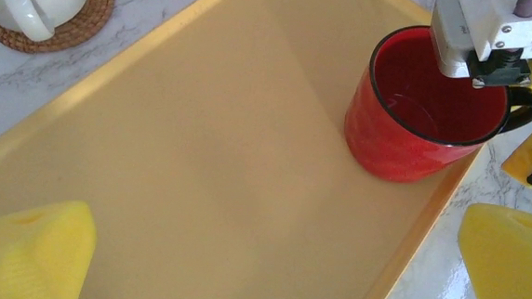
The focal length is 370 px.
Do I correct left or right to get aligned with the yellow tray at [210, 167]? It's left for the yellow tray at [210, 167].
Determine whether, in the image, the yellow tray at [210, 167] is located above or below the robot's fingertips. The yellow tray at [210, 167] appears above the robot's fingertips in the image.
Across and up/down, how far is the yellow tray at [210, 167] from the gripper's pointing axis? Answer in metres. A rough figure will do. Move the gripper 0.05 m left and 0.10 m down.
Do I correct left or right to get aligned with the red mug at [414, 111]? It's right for the red mug at [414, 111].
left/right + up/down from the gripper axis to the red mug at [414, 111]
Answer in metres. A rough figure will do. To center the red mug at [414, 111] on the tool axis, the gripper moves 0.11 m right and 0.08 m down.
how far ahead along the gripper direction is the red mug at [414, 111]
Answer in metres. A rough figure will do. Approx. 0.19 m.
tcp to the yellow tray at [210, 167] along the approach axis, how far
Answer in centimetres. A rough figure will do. Something like 15 cm.
